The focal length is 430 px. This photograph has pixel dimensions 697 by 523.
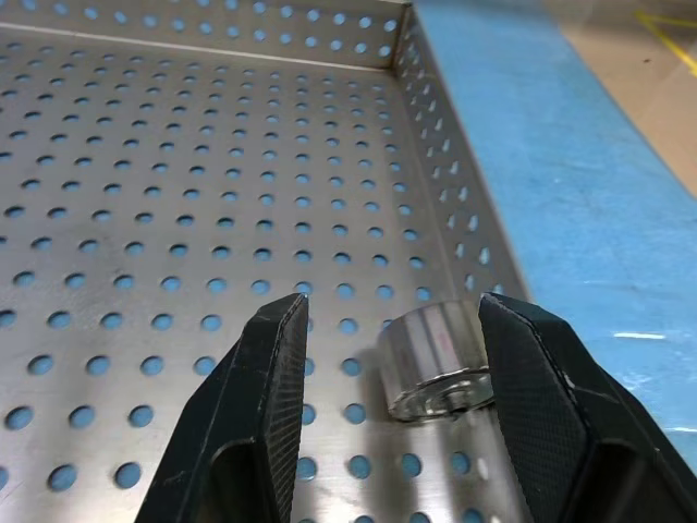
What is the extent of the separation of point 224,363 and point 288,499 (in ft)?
0.085

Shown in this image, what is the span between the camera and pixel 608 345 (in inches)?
6.21

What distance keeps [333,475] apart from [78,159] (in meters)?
0.161

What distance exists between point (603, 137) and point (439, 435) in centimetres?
23.0

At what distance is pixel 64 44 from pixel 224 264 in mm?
177

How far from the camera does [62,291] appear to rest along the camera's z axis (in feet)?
0.453

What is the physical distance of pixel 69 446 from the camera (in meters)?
0.110

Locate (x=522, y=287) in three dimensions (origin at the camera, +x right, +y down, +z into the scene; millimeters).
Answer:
(55, 7, 130)

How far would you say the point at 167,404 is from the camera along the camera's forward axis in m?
0.121

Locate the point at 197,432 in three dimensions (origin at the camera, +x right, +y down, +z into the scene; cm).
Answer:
(-2.1, 2.4, 6.1)

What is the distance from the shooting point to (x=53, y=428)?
4.43 inches

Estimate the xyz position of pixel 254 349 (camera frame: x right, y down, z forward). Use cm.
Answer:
(-1.5, 1.5, 7.4)

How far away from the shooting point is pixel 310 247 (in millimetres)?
166

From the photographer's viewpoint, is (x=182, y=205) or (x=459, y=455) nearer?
(x=459, y=455)

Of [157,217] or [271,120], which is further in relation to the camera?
[271,120]

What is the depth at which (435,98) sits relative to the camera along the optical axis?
20.5 centimetres

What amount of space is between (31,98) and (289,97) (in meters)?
0.122

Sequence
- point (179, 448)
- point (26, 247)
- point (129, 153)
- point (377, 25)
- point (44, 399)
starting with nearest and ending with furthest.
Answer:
point (179, 448), point (44, 399), point (26, 247), point (129, 153), point (377, 25)

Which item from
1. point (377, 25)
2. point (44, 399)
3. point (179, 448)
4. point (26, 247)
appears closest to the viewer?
point (179, 448)

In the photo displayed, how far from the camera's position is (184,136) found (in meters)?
0.197

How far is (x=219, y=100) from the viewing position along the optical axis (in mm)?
219

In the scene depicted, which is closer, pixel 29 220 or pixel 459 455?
pixel 459 455

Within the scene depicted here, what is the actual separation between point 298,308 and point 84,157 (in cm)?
13.8
